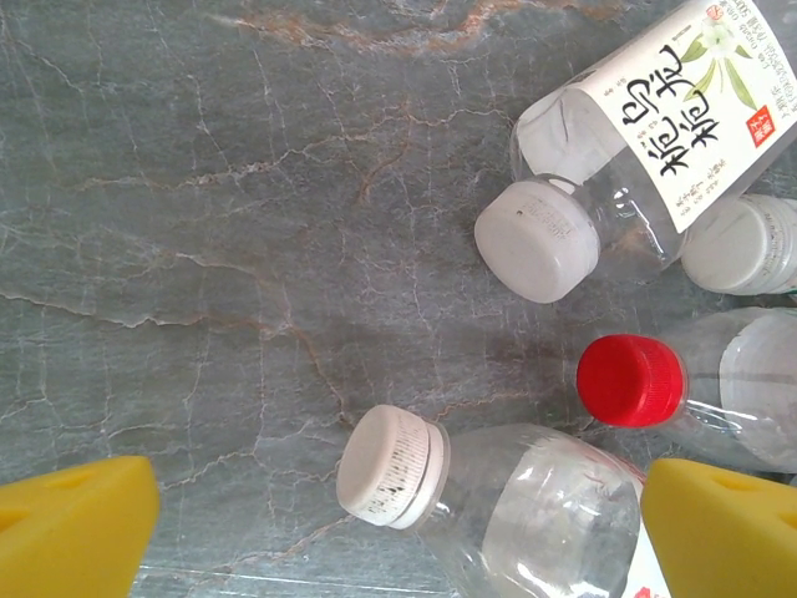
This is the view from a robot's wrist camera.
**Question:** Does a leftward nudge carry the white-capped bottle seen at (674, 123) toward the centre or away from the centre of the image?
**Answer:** Toward the centre.

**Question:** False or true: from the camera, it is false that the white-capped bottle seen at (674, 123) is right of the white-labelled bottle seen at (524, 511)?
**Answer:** False.

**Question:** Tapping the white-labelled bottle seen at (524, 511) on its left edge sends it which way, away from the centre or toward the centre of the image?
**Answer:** Away from the centre.

